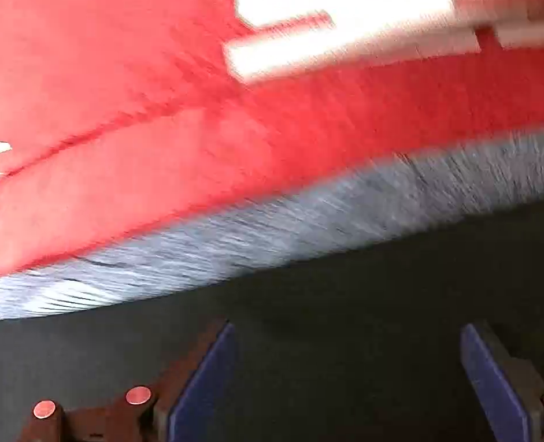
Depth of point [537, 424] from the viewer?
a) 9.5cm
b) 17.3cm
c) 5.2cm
c
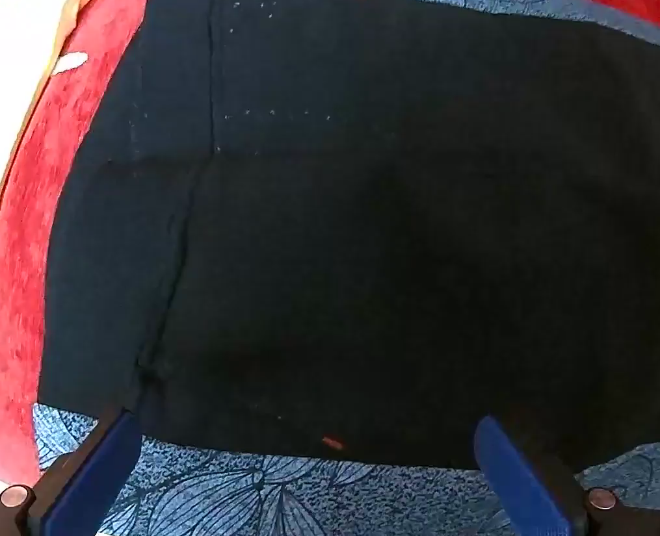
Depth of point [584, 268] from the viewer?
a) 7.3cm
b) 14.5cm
b
